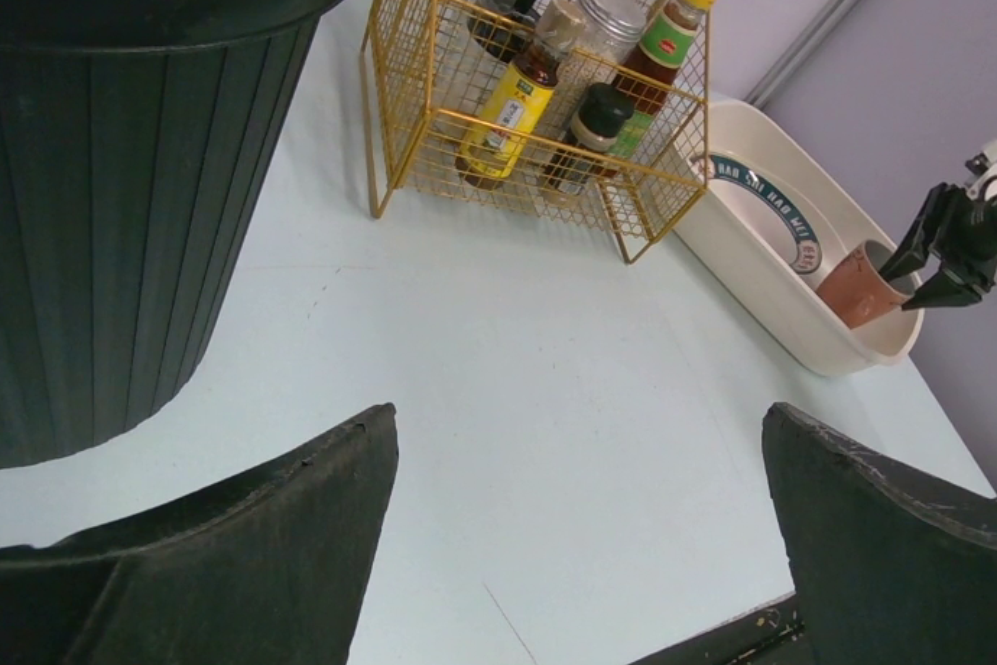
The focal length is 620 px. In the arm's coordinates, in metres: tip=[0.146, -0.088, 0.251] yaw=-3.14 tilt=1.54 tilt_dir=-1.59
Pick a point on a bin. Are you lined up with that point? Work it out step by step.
Bin: at (132, 87)
Spot straight below the gripper: (343, 635)
Offset right in the image ≈ -0.118 m
Offset up in the image ≈ 0.064 m
Image right, in the arm's axes = (cos(yaw), sin(yaw)) = (cos(-3.14), sin(-3.14)) = (-1.000, -0.002)
Image up, in the arm's axes = (-sin(yaw), cos(yaw)) = (0.002, -1.000)
Move = offset right × image right + offset up × image up = -0.118 × (-1.000, -0.002) + 0.064 × (0.002, -1.000) = (0.118, -0.064) m
Target = tip + move = (0.146, -0.088) + (0.118, -0.064) = (0.264, -0.152) m
Length of the move = √(0.118² + (-0.064)²) = 0.134 m
Lined up (within 0.02 m)? 0.134 ≥ 0.02, so no
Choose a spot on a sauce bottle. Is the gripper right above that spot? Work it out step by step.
Sauce bottle: at (489, 151)
Spot straight below the gripper: (343, 635)
Offset right in the image ≈ 0.017 m
Offset up in the image ≈ 0.335 m
Image right, in the arm's axes = (cos(yaw), sin(yaw)) = (cos(-3.14), sin(-3.14)) = (-1.000, -0.002)
Image up, in the arm's axes = (-sin(yaw), cos(yaw)) = (0.002, -1.000)
Move = offset right × image right + offset up × image up = 0.017 × (-1.000, -0.002) + 0.335 × (0.002, -1.000) = (-0.016, -0.335) m
Target = tip + move = (0.146, -0.088) + (-0.016, -0.335) = (0.130, -0.423) m
Length of the move = √((-0.016)² + (-0.335)²) = 0.335 m
Lined up (within 0.02 m)? 0.335 ≥ 0.02, so no
